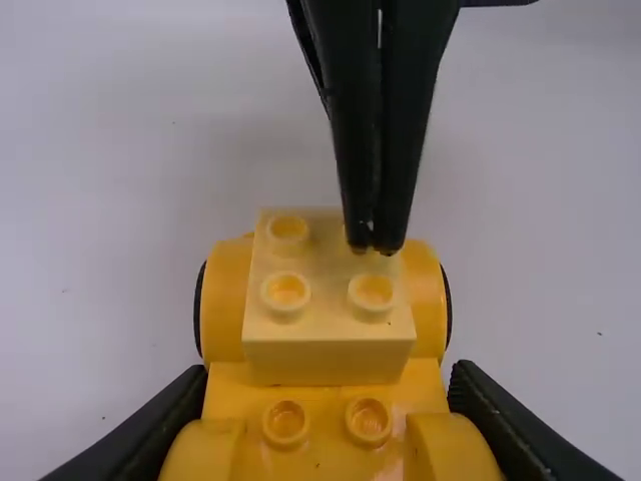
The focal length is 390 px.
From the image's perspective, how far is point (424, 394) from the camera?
0.078 m

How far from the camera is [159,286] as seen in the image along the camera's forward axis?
0.404ft

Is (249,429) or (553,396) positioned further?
(553,396)

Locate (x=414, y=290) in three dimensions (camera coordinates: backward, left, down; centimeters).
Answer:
(-8.5, -1.8, 1.0)

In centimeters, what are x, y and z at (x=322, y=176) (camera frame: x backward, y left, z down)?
(-16.0, 0.3, -2.8)

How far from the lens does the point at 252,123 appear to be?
0.183 meters

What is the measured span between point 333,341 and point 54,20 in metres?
0.297

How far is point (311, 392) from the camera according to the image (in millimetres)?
76

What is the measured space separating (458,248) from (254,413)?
0.307 feet

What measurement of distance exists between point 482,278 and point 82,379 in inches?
4.84

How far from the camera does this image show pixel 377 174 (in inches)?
2.76

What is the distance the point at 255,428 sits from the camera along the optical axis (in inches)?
2.82

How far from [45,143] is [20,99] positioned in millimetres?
44

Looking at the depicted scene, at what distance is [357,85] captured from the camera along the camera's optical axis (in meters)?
0.061

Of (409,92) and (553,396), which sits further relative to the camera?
(553,396)

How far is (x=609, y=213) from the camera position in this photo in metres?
0.154
